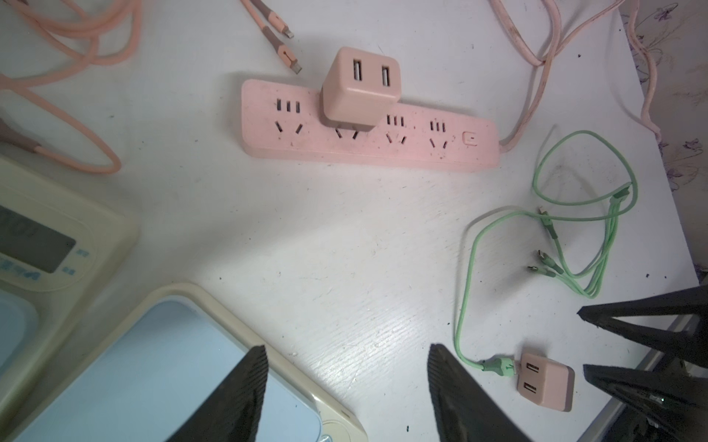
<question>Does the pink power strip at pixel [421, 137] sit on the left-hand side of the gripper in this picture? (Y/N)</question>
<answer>N</answer>
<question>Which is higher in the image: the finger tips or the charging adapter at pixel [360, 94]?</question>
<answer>the charging adapter at pixel [360, 94]</answer>
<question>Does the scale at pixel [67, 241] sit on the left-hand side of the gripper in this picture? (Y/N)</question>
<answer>Y</answer>
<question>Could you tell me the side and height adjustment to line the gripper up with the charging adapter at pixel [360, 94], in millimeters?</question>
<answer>right by 6 mm; up by 83 mm</answer>
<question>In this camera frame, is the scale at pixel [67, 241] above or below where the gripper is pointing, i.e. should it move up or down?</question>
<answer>up</answer>
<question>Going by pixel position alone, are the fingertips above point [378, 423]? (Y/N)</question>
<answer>Y</answer>
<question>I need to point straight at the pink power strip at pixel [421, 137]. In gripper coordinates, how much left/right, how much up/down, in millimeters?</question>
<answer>right by 61 mm; up by 50 mm</answer>
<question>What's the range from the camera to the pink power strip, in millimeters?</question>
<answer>approximately 209 mm</answer>
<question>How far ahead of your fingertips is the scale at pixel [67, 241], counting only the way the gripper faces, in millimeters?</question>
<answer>approximately 49 mm</answer>
